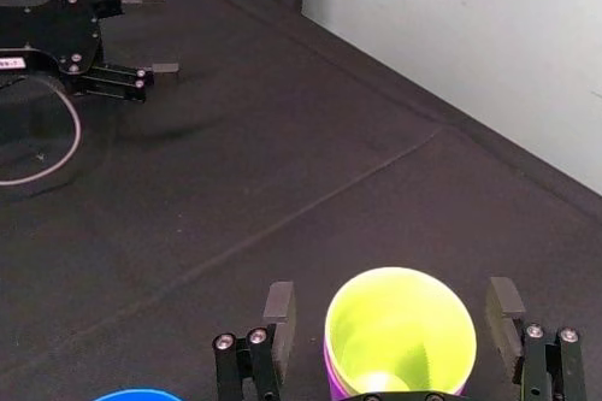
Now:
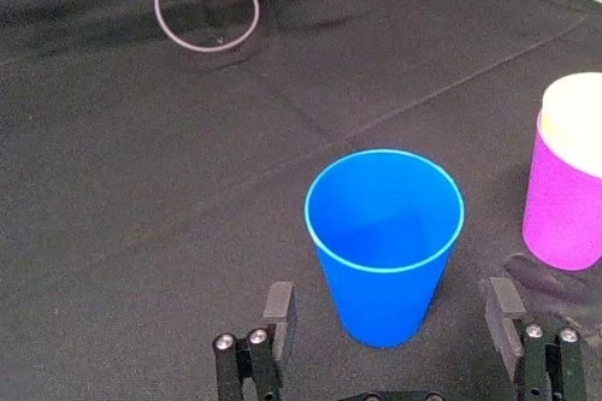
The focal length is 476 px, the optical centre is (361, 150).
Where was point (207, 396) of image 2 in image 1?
out of view
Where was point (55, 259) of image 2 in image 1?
out of view
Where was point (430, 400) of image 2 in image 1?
on the gripper
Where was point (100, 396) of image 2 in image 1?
out of view
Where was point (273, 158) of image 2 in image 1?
[68, 326]
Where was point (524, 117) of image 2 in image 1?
[361, 257]
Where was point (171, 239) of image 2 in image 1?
out of view
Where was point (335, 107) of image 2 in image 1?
[156, 250]
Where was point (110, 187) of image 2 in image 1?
out of view
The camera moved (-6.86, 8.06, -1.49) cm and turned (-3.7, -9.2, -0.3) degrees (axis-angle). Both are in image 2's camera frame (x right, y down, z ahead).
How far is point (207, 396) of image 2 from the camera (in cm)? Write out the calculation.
In image 1: out of view, so can't triangulate
Depth ≈ 21.4 cm
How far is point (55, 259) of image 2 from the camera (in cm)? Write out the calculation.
In image 1: out of view, so can't triangulate
Depth ≈ 26.8 cm
